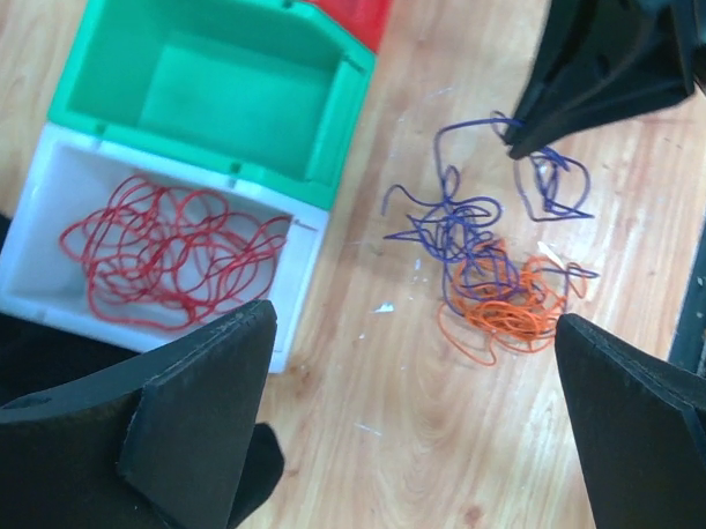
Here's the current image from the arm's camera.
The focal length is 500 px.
- the green plastic bin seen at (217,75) z distance from camera: 39.3 centimetres
- lateral gap from the gripper to the green plastic bin: Left by 16.1 centimetres
